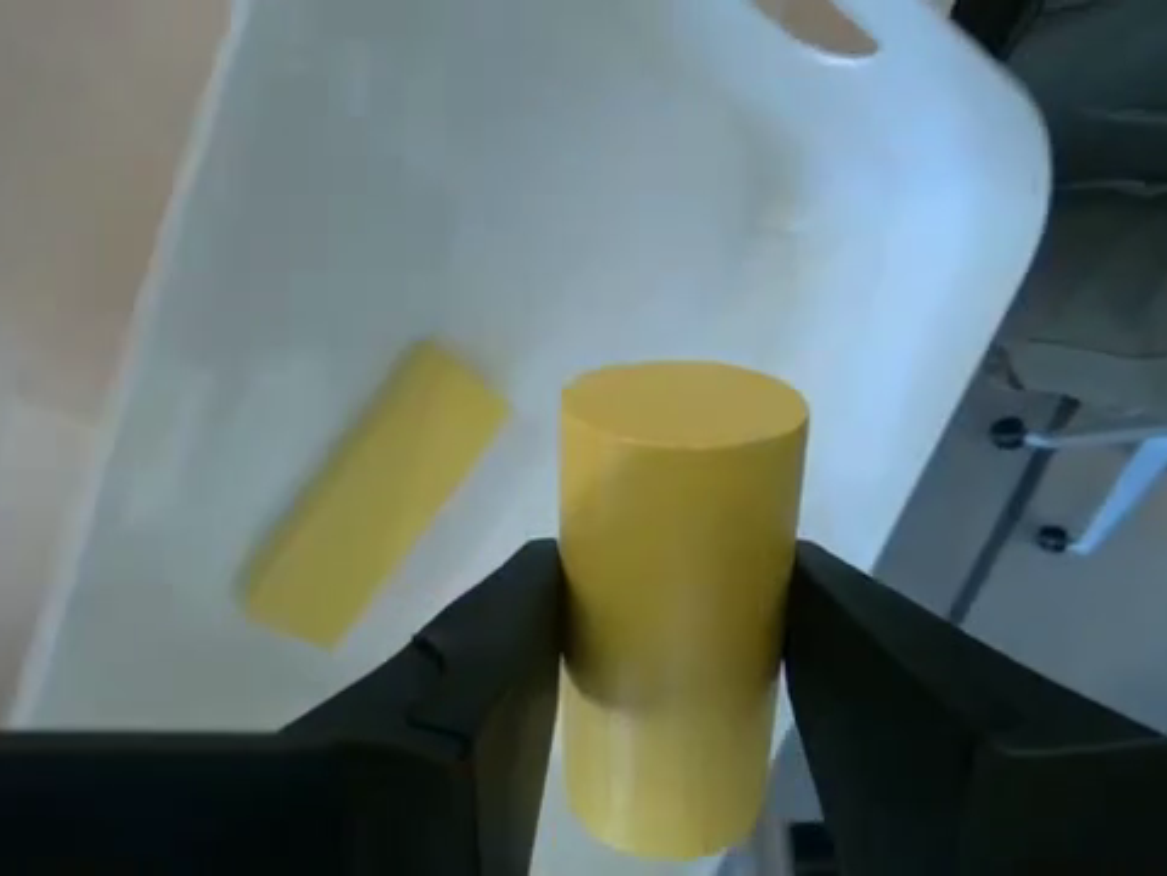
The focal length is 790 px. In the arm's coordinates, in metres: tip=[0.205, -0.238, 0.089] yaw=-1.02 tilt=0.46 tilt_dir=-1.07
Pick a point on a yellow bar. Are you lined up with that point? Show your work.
Yellow bar: pixel (370, 521)
Going straight down, the gripper lands at: (678, 583)
Error right in the picture: about -0.026 m
Error up in the picture: about -0.033 m, after correcting for the viewing angle (in raw pixels, the point is above the landing spot)
Picture right, in the arm's axes = (cos(yaw), sin(yaw)) = (cos(-1.02), sin(-1.02)) = (0.523, -0.852)
Picture up, in the arm's axes = (-sin(yaw), cos(yaw)) = (0.852, 0.523)
Move = error right * picture right + error up * picture up = -0.026 * (0.523, -0.852) + (-0.033) * (0.852, 0.523) = (-0.042, 0.005) m
New position = tip + move = (0.205, -0.238) + (-0.042, 0.005) = (0.163, -0.233) m
Length of the move = sqrt((-0.042)^2 + 0.005^2) = 0.042 m
Lined up (within 0.02 m)? 0.042 >= 0.02, so no
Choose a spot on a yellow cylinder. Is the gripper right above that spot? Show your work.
Yellow cylinder: pixel (674, 585)
Going straight down, the gripper lands at: (678, 583)
Error right in the picture: about -0.011 m
Error up in the picture: about 0.011 m
Picture right, in the arm's axes = (cos(yaw), sin(yaw)) = (cos(-1.02), sin(-1.02)) = (0.523, -0.852)
Picture up, in the arm's axes = (-sin(yaw), cos(yaw)) = (0.852, 0.523)
Move = error right * picture right + error up * picture up = -0.011 * (0.523, -0.852) + 0.011 * (0.852, 0.523) = (0.004, 0.015) m
New position = tip + move = (0.205, -0.238) + (0.004, 0.015) = (0.209, -0.223) m
Length of the move = sqrt(0.004^2 + 0.015^2) = 0.016 m
Lined up (within 0.02 m)? 0.016 < 0.02, so yes
